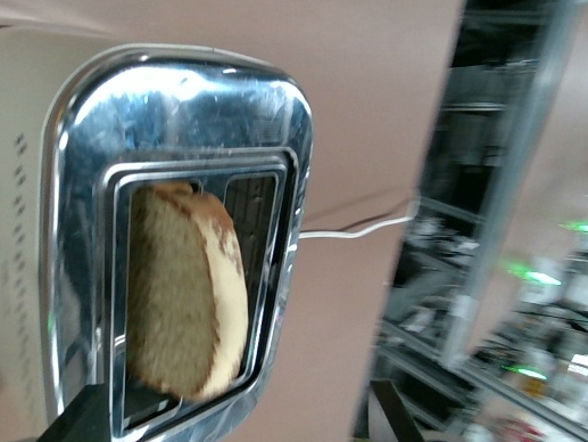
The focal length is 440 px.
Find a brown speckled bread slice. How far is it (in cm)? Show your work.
Location: (184, 292)
Edge pixels: (187, 182), (187, 400)
Size in pixels = 400 - 182 = 218 px
Actual size ≈ 10.9 cm
Distance from the camera = focal length · actual size / size in pixels = 440 · 10.9 / 218 = 22.0 cm
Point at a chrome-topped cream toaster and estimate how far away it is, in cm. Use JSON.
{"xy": [73, 228], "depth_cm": 17.2}
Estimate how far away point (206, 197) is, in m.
0.208
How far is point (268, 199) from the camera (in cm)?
25.0
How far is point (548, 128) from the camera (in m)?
1.318
